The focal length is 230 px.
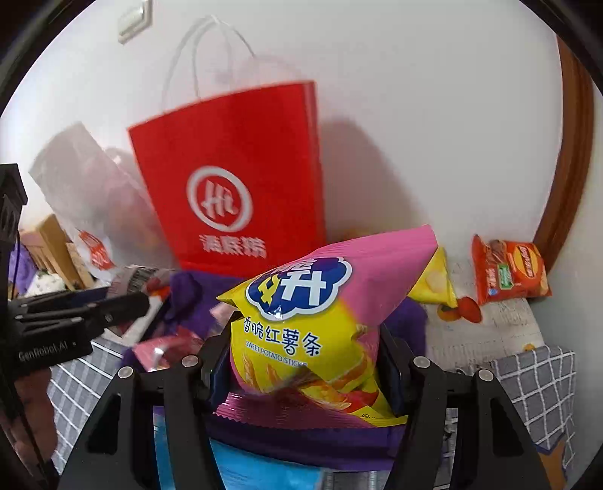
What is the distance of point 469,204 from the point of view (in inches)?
12.11

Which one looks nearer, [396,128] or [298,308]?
[298,308]

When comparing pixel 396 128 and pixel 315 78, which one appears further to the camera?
pixel 396 128

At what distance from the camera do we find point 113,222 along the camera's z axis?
0.834 feet

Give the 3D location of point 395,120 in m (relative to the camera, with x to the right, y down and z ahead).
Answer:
(0.116, -0.178, 0.252)

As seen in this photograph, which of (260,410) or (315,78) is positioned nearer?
(260,410)

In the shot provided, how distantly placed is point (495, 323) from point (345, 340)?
34.0cm

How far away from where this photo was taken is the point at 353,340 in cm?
7.0

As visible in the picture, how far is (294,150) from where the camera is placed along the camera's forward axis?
191mm

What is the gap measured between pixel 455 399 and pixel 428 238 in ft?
0.212

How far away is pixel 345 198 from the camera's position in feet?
1.123

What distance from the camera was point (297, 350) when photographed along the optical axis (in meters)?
0.070

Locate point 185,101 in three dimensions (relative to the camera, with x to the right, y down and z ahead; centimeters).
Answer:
(-17.9, -23.1, 25.4)

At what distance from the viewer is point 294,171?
0.675 feet

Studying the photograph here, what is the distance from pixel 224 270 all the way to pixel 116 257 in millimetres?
192

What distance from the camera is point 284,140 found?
18.6 centimetres

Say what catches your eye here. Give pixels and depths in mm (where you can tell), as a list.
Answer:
- red bag (234, 181): 226 mm
- purple bag (185, 290): 315 mm
- orange chip bag (509, 271)

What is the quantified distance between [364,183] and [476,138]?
193mm
